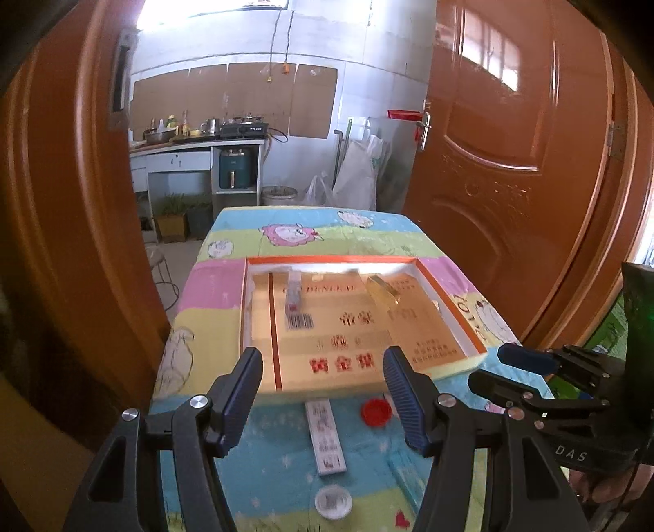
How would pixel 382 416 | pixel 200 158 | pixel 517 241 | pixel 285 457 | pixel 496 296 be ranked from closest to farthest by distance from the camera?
1. pixel 285 457
2. pixel 382 416
3. pixel 517 241
4. pixel 496 296
5. pixel 200 158

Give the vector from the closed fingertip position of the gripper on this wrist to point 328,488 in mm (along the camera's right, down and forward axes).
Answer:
(4, 133, 29)

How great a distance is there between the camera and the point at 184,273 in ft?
4.554

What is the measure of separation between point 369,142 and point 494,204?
0.949 meters

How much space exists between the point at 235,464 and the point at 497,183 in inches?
34.72

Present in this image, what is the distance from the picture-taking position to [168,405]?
7.81 inches

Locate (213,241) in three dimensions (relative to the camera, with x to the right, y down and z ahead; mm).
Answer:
(-225, -91, 471)

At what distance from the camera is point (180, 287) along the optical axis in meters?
1.282

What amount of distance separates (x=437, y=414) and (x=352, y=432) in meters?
0.174

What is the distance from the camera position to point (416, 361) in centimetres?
29.0

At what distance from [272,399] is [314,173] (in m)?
2.040

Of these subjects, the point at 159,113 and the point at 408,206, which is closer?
the point at 408,206

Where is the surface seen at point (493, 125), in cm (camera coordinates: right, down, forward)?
(53.7, -51.1, 54.2)

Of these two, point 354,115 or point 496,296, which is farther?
point 354,115

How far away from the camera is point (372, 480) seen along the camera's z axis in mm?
175

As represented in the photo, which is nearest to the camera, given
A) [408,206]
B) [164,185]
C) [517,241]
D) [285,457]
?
[285,457]

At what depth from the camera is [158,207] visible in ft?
5.074

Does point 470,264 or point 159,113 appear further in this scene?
point 159,113

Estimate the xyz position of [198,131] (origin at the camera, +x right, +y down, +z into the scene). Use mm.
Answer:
(-1001, -1225, 1529)

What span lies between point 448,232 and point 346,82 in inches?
65.34

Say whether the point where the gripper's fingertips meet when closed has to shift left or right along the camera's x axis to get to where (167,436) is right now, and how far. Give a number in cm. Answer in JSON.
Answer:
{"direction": "left", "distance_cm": 5.1}

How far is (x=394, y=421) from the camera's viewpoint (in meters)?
0.225

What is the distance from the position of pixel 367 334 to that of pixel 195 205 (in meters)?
1.853

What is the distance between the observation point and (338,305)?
0.355 meters

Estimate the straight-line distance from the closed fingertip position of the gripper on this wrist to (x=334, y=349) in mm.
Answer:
168

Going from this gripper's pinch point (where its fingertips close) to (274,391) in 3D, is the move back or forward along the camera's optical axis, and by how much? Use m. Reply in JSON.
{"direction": "forward", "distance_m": 0.077}

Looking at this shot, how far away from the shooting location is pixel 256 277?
0.385 m
